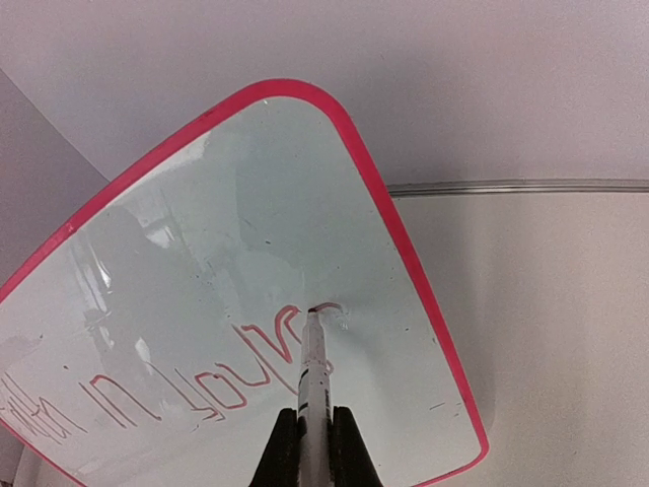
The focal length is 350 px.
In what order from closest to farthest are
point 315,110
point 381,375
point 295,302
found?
point 315,110 < point 295,302 < point 381,375

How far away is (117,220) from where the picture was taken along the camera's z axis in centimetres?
12.2

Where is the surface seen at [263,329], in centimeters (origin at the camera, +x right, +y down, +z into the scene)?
(-2.3, 3.7, 14.7)

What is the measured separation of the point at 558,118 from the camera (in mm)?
290

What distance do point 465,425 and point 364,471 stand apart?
0.16 meters

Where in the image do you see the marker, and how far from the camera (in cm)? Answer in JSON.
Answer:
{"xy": [315, 365], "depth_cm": 10.8}

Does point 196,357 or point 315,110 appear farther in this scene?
point 196,357

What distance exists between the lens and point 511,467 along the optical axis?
209 millimetres

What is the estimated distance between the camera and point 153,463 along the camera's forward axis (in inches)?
7.85

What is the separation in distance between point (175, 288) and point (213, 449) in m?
0.12

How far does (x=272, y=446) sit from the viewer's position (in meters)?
0.07

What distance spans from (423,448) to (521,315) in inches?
6.26

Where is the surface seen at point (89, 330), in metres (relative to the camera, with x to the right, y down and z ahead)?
(-0.114, 0.043, 0.146)

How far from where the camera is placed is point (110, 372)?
0.522ft

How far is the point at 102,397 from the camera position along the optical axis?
0.17 metres

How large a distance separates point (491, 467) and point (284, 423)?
0.24 meters

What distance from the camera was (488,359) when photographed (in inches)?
10.60

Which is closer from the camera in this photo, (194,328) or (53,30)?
(194,328)
